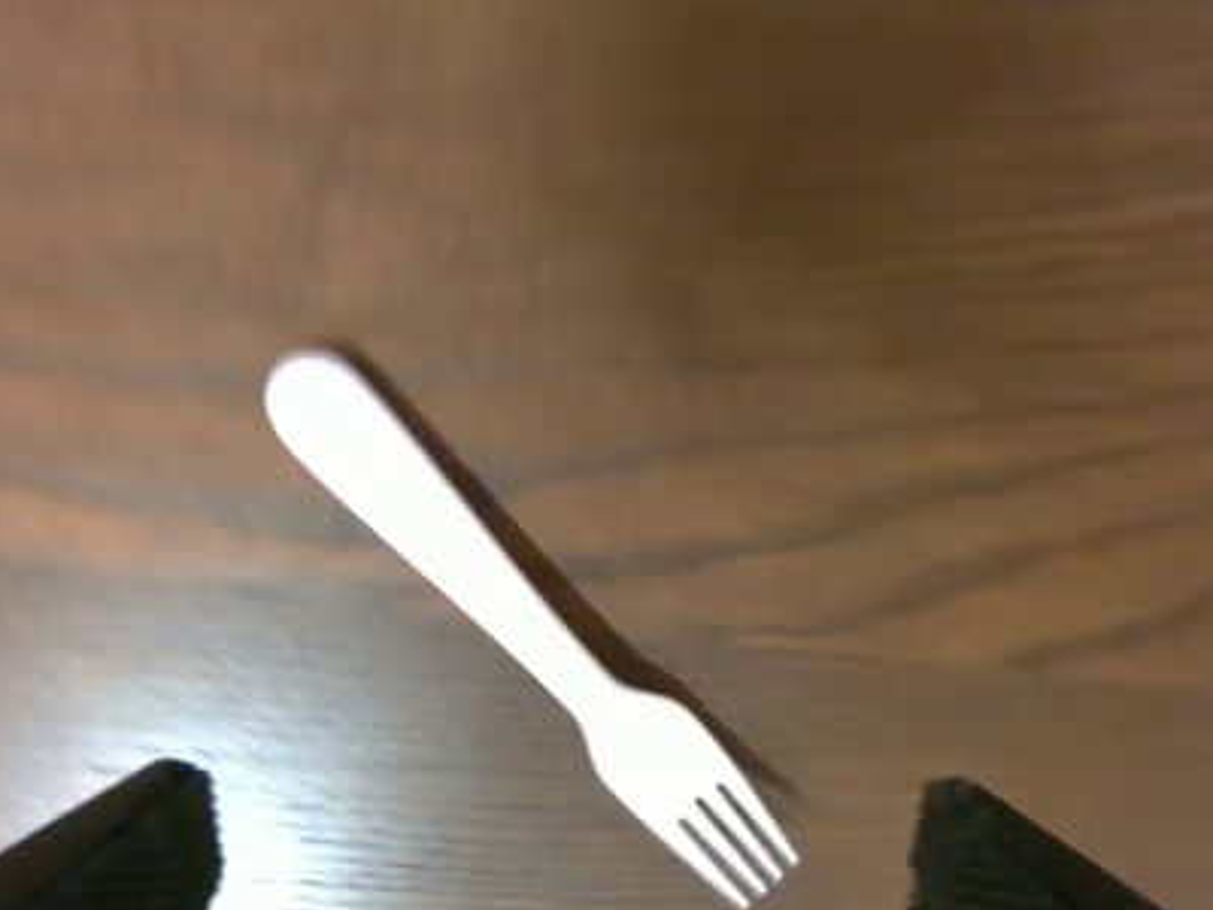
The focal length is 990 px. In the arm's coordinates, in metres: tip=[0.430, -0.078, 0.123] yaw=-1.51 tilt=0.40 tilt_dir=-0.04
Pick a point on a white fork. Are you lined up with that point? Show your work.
White fork: at (665, 765)
Spot straight below the gripper: (535, 616)
Gap right in the image ≈ 0.031 m
Gap up in the image ≈ -0.036 m
Image right, in the arm's axes = (cos(yaw), sin(yaw)) = (cos(-1.51), sin(-1.51)) = (0.061, -0.998)
Image up, in the arm's axes = (-sin(yaw), cos(yaw)) = (0.998, 0.061)
Move = gap right × image right + gap up × image up = 0.031 × (0.061, -0.998) + (-0.036) × (0.998, 0.061) = (-0.034, -0.033) m
Target = tip + move = (0.430, -0.078) + (-0.034, -0.033) = (0.396, -0.111) m
Distance to move = √((-0.034)² + (-0.033)²) = 0.047 m
Lined up (within 0.02 m)? 0.047 ≥ 0.02, so no
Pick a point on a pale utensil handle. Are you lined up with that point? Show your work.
Pale utensil handle: at (341, 429)
Spot straight below the gripper: (535, 616)
Gap right in the image ≈ -0.044 m
Gap up in the image ≈ 0.043 m
Image right, in the arm's axes = (cos(yaw), sin(yaw)) = (cos(-1.51), sin(-1.51)) = (0.061, -0.998)
Image up, in the arm's axes = (-sin(yaw), cos(yaw)) = (0.998, 0.061)
Move = gap right × image right + gap up × image up = -0.044 × (0.061, -0.998) + 0.043 × (0.998, 0.061) = (0.040, 0.047) m
Target = tip + move = (0.430, -0.078) + (0.040, 0.047) = (0.470, -0.031) m
Distance to move = √(0.040² + 0.047²) = 0.062 m
Lined up (within 0.02 m)? 0.062 ≥ 0.02, so no
